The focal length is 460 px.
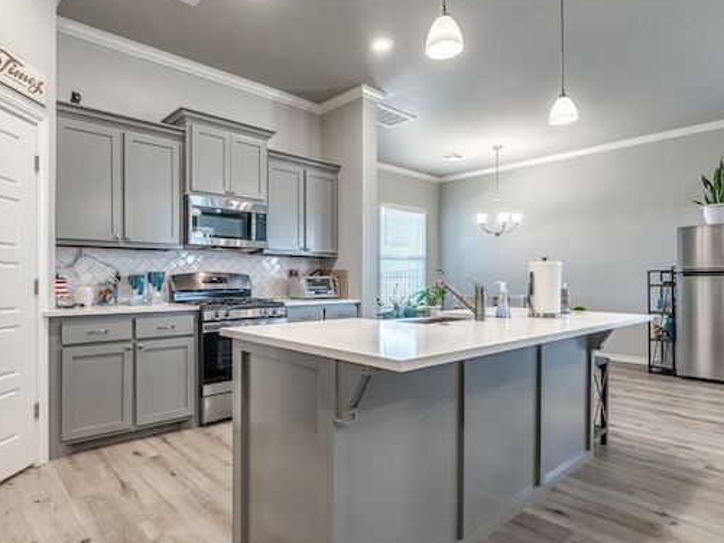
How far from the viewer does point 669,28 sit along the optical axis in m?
3.62

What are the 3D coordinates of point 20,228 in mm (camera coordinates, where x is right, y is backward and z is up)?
(-2004, -2609, 250)

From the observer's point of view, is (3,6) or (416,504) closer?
(416,504)

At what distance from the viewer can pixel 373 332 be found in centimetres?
183

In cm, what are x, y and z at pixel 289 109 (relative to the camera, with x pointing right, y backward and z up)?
(-78, -491, 173)

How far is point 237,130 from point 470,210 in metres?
4.93

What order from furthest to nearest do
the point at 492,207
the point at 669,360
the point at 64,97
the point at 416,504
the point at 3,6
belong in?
the point at 492,207, the point at 669,360, the point at 64,97, the point at 3,6, the point at 416,504

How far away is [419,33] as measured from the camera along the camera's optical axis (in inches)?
144

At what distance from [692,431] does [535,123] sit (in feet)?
12.0

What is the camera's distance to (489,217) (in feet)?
25.4

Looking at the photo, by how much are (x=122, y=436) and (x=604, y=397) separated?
335cm

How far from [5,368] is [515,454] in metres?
2.79

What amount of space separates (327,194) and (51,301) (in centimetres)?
280

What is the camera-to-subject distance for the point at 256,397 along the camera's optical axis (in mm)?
1790

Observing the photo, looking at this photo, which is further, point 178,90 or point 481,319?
point 178,90

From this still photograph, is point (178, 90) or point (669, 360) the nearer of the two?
point (178, 90)

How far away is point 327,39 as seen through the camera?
3712 mm

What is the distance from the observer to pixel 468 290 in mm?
8341

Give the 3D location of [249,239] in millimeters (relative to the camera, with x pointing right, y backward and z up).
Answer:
(-1038, -4178, 296)

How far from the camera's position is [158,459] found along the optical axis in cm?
282

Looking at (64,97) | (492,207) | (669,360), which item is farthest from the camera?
(492,207)

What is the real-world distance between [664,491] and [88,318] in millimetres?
3541

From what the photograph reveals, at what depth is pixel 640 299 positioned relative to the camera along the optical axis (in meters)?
6.21
